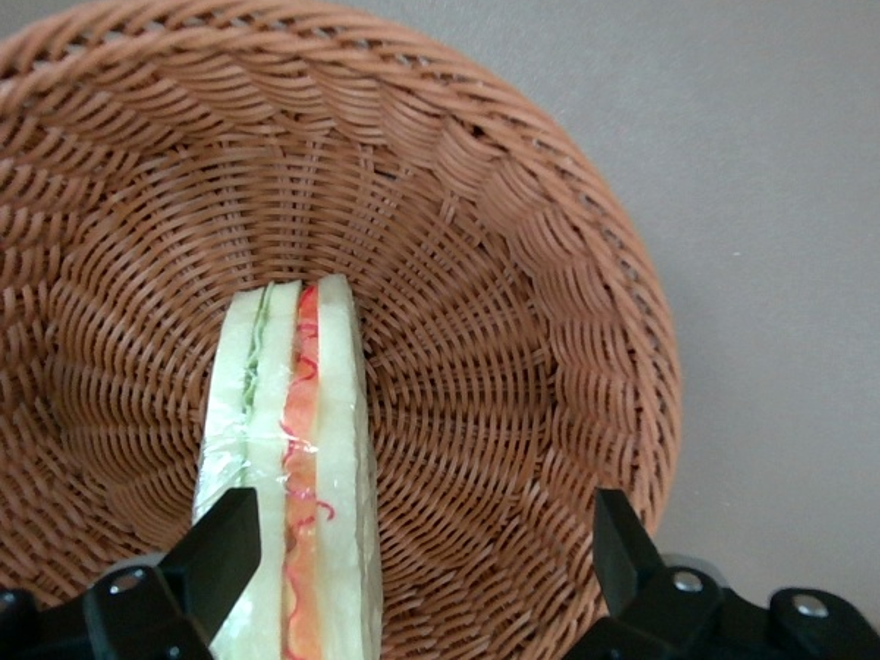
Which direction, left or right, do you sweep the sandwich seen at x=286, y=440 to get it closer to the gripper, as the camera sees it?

right

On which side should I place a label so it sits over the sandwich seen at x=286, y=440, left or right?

left

